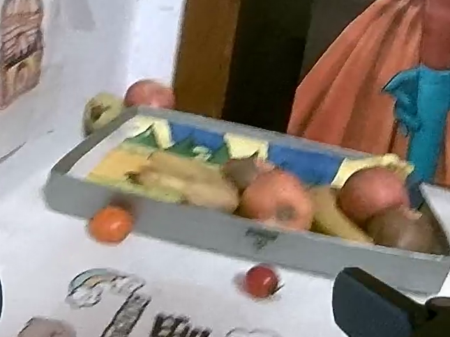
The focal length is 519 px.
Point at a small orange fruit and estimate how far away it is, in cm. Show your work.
Position in the image: (111, 223)
Edge pixels: (96, 241), (126, 208)
Size in pixels = √((126 - 96)² + (241 - 208)²) = 45 px
True size ≈ 3.5 cm
Distance from the camera = focal length × true size / size in pixels = 519 × 3.5 / 45 = 40.4 cm
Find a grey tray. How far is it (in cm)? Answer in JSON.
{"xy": [219, 231], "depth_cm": 39.8}
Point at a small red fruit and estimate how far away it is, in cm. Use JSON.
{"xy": [260, 280], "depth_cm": 35.3}
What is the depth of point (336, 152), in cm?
60.7
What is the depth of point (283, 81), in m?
0.90
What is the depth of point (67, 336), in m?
0.29
